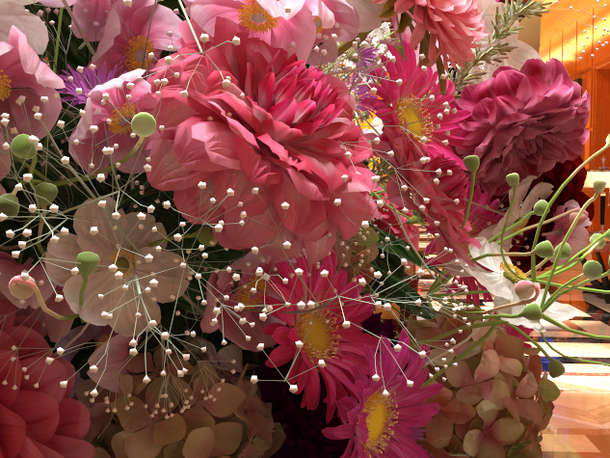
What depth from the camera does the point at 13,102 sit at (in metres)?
0.36

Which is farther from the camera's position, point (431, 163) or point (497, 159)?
point (497, 159)

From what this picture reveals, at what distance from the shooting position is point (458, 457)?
50cm

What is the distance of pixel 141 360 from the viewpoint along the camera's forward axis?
0.43 meters

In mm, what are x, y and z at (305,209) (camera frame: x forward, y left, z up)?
(341, 0, 8)

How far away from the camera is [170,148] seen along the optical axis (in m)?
0.34

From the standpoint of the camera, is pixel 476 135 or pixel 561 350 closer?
pixel 476 135

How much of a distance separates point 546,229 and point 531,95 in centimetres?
11

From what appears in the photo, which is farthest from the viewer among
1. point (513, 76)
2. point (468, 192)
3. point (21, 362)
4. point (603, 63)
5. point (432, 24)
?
point (603, 63)

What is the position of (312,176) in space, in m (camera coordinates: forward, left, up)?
(0.35, 0.00, 0.02)

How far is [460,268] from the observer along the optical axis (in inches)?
18.2

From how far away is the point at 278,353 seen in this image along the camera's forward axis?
1.33ft

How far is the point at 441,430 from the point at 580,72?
11893mm

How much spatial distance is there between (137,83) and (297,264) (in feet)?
0.43

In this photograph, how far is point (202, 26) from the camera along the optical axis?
1.26ft

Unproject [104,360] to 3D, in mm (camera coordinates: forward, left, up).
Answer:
(410, 95, -62)

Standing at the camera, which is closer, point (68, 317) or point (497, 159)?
point (68, 317)

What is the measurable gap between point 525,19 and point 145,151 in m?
16.1

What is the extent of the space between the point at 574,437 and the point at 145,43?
2.91 feet

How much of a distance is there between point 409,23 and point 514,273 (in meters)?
0.14

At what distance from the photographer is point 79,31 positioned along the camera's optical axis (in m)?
0.43

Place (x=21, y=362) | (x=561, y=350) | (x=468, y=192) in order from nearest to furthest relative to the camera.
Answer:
1. (x=21, y=362)
2. (x=468, y=192)
3. (x=561, y=350)

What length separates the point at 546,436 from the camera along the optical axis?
1.11 m
